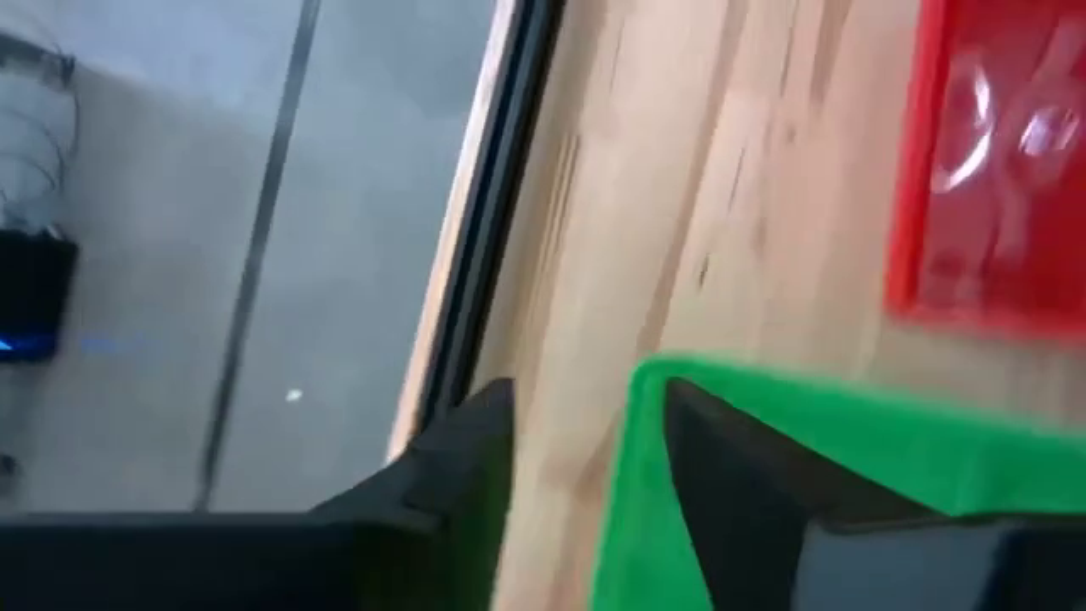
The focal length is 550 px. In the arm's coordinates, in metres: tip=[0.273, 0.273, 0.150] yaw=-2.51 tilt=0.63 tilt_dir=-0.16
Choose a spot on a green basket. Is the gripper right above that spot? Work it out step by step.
Green basket: at (974, 460)
Where the gripper would land: (727, 377)
Offset right in the picture ≈ 0.091 m
Offset up in the picture ≈ -0.030 m
Picture right, in the arm's axes = (cos(yaw), sin(yaw)) = (cos(-2.51), sin(-2.51)) = (-0.807, -0.590)
Picture up, in the arm's axes = (-sin(yaw), cos(yaw)) = (0.590, -0.807)
Move = offset right * picture right + offset up * picture up = 0.091 * (-0.807, -0.590) + (-0.030) * (0.590, -0.807) = (-0.091, -0.029) m
Goal = tip + move = (0.273, 0.273) + (-0.091, -0.029) = (0.182, 0.244) m
Distance to move = sqrt((-0.091)^2 + (-0.029)^2) = 0.096 m
Lined up (within 0.02 m)? 0.096 >= 0.02, so no
